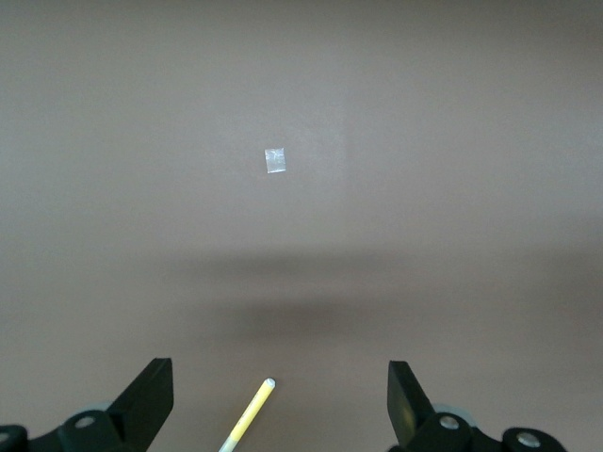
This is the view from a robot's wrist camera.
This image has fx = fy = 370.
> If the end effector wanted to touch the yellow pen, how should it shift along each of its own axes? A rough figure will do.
To bring the fingertips to the yellow pen, the gripper must move 38 millimeters to the left, 175 millimeters down and 315 millimeters forward.
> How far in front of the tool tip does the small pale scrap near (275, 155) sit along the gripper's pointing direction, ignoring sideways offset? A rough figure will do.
To be level with the small pale scrap near (275, 155), the gripper must still advance 318 millimeters.
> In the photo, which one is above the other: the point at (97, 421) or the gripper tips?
The gripper tips appear above the point at (97, 421) in the photo.
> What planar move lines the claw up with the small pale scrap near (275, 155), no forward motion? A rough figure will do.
Depth aside, aligning with the small pale scrap near (275, 155) needs a move of 27 millimeters to the left and 130 millimeters up.
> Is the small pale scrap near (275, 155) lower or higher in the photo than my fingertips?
In the photo, the small pale scrap near (275, 155) appears higher than the fingertips.
